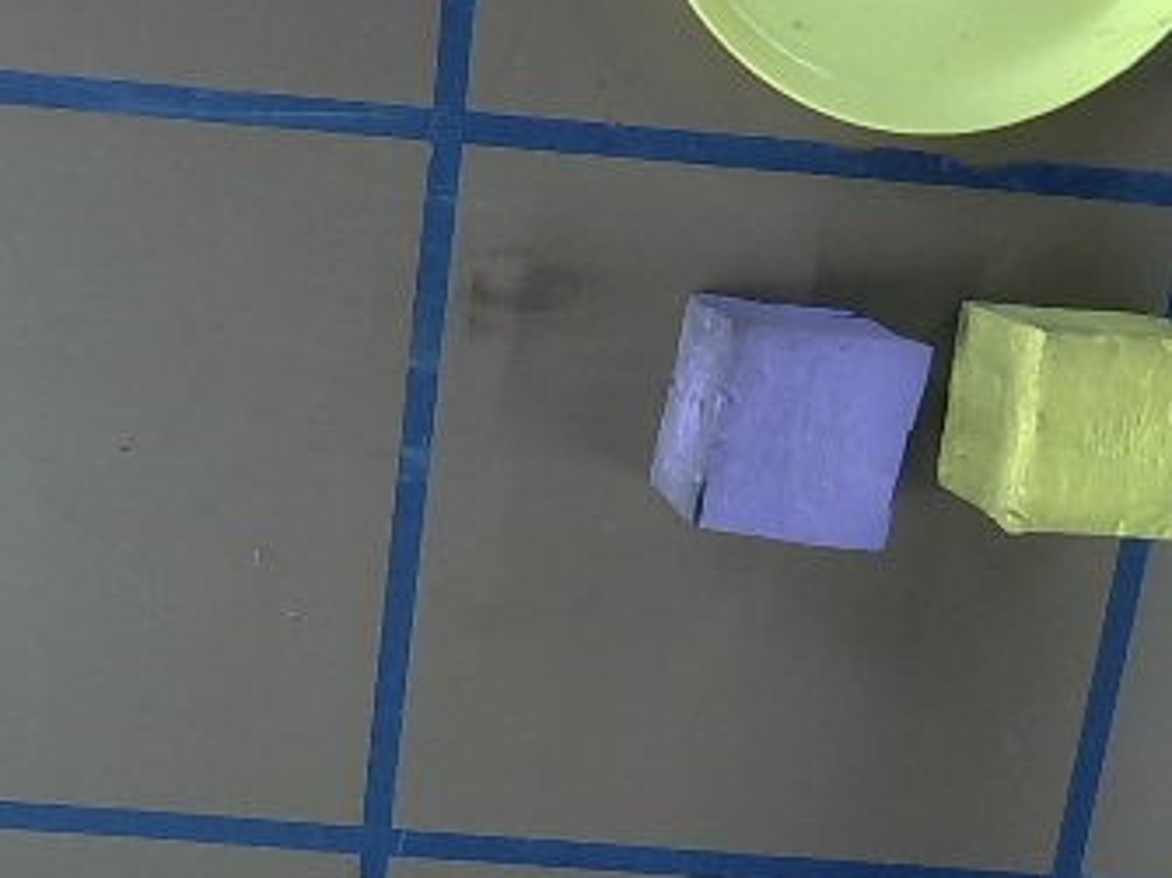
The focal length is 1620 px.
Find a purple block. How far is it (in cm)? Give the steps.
Pixel: (792, 407)
Edges: (671, 397), (903, 447)
Size in pixels = sqrt((903 - 671)**2 + (447 - 397)**2) = 237 px
Actual size ~ 7.1 cm
Depth = focal length * actual size / size in pixels = 1620 * 7.1 / 237 = 48.5 cm
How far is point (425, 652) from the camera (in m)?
0.535
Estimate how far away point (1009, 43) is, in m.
0.486
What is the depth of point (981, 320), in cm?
49.2
